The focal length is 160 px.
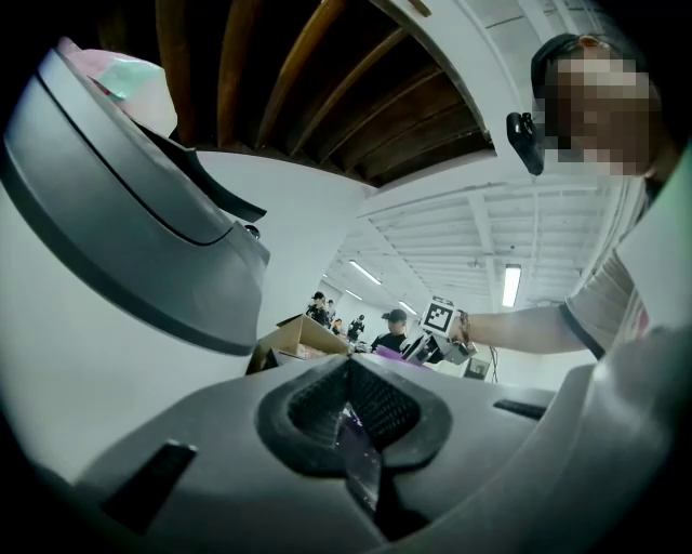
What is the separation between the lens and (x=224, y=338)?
9.1cm

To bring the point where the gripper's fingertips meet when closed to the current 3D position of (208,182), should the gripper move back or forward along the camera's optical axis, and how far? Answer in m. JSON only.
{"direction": "forward", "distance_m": 0.058}

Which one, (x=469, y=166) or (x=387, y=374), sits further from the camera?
(x=469, y=166)

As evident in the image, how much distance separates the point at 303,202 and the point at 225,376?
4.756ft

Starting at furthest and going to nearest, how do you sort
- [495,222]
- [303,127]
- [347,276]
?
1. [347,276]
2. [495,222]
3. [303,127]

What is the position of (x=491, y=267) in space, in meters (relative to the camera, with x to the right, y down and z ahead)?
(1.927, -0.085, 1.760)

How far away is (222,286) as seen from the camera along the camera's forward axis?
0.097m

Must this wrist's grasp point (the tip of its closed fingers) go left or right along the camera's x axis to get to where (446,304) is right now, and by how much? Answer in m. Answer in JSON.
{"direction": "right", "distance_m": 0.205}

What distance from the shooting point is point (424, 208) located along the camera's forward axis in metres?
1.857

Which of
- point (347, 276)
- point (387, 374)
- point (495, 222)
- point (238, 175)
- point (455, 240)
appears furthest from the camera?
point (347, 276)

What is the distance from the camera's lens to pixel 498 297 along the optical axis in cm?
221.1

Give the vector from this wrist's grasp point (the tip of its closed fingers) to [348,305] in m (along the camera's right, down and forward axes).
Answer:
(0.044, 0.981, 5.164)

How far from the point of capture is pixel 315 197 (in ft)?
4.547

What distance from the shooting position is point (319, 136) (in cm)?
102.6

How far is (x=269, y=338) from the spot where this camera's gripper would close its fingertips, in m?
1.050

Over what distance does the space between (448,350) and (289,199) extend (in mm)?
1423

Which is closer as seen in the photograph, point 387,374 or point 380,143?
point 387,374

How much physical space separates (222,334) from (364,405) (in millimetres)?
103

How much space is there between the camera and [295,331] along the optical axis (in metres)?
0.843

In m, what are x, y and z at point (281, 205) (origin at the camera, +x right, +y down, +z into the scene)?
(-0.536, -0.568, 1.226)

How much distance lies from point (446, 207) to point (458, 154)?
0.716 m

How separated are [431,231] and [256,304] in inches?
96.42

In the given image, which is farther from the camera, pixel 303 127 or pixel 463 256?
pixel 463 256

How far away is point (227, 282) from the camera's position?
10.3cm

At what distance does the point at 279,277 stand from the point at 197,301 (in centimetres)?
134.4

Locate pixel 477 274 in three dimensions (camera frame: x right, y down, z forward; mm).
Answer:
(2225, 2, 2354)

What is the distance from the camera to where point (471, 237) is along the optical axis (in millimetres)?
1810
